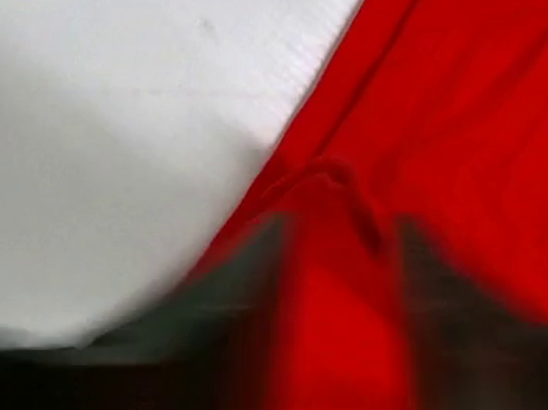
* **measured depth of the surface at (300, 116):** 0.195 meters
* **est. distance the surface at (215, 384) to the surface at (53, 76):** 0.128 meters
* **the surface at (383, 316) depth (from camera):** 0.210 meters
